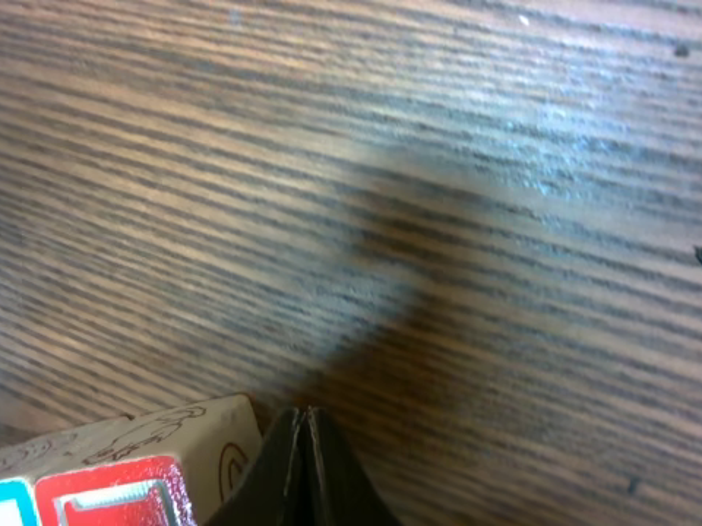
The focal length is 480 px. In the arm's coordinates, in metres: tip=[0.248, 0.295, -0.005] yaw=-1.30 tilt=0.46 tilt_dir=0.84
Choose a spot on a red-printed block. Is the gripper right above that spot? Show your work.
Red-printed block: pixel (129, 494)
Where the gripper would land: (301, 428)
Error right in the picture: about -0.019 m
Error up in the picture: about -0.001 m
Picture right, in the arm's axes = (cos(yaw), sin(yaw)) = (cos(-1.30), sin(-1.30)) = (0.267, -0.964)
Picture up, in the arm's axes = (-sin(yaw), cos(yaw)) = (0.964, 0.267)
Move = error right * picture right + error up * picture up = -0.019 * (0.267, -0.964) + (-0.001) * (0.964, 0.267) = (-0.006, 0.018) m
Goal = tip + move = (0.248, 0.295) + (-0.006, 0.018) = (0.242, 0.313) m
Distance to move = sqrt((-0.006)^2 + 0.018^2) = 0.019 m
Lined up (within 0.02 m)? 0.019 < 0.02, so yes
